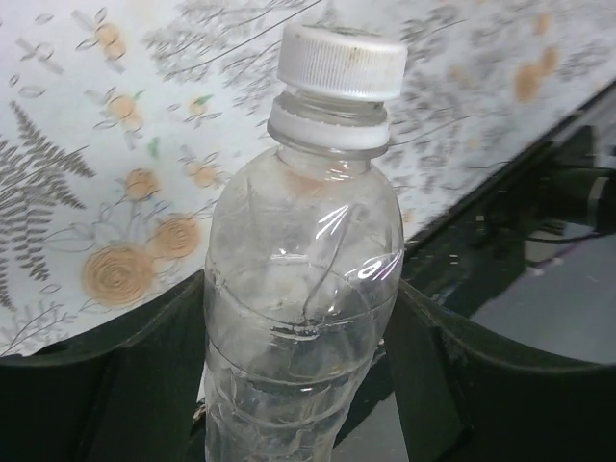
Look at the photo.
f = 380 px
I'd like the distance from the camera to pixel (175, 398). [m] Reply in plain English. About 0.101 meters.
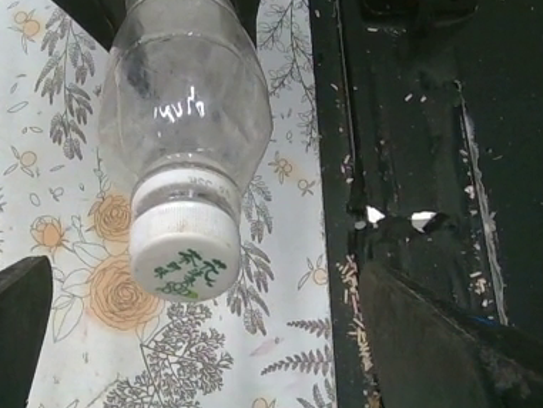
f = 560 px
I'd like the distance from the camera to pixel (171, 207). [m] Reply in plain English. About 0.140 meters.
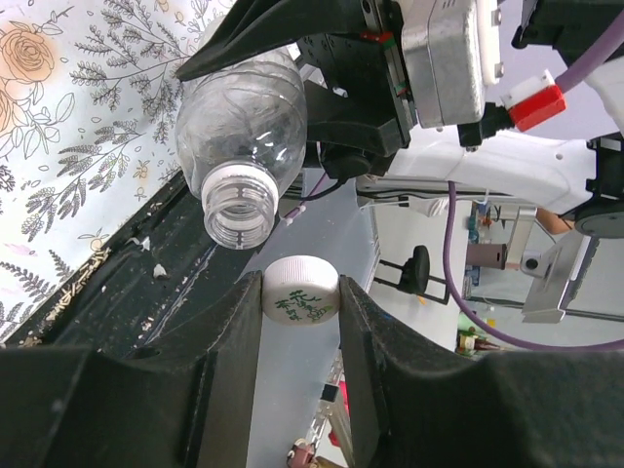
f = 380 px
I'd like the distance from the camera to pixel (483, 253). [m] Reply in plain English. About 2.967 meters.
